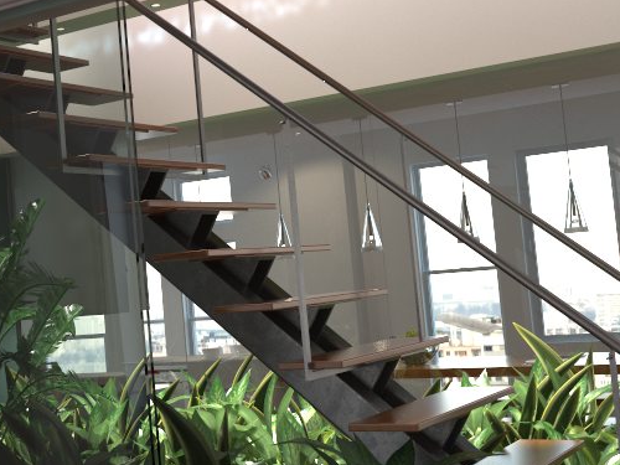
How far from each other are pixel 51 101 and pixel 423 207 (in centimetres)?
112

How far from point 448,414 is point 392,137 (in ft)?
8.05

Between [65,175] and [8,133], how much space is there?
259mm

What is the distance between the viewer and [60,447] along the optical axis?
311 cm

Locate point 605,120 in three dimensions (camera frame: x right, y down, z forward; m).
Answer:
(1.26, -0.48, 4.85)

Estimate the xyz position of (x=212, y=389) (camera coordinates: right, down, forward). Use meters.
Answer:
(-0.41, 0.66, 4.62)

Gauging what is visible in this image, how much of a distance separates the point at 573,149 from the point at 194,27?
1817mm

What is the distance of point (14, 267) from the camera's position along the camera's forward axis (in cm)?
319

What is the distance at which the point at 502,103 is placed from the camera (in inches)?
199

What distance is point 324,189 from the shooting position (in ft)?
18.0

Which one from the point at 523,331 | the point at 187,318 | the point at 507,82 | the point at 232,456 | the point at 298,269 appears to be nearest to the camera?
the point at 298,269

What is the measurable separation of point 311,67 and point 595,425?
5.96 feet

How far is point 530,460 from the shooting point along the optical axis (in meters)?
3.17

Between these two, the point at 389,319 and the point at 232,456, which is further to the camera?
the point at 389,319

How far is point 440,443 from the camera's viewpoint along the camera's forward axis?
3.19 m

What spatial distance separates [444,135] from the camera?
519 centimetres

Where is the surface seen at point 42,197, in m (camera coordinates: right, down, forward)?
(-0.77, -0.10, 3.14)

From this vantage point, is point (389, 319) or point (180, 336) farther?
point (180, 336)

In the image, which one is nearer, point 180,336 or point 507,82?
point 507,82

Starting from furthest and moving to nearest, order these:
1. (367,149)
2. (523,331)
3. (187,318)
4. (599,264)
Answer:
(187,318) → (367,149) → (523,331) → (599,264)

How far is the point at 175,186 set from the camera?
233 inches

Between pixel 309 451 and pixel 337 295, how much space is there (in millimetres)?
721

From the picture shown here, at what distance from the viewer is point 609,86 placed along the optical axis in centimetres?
484
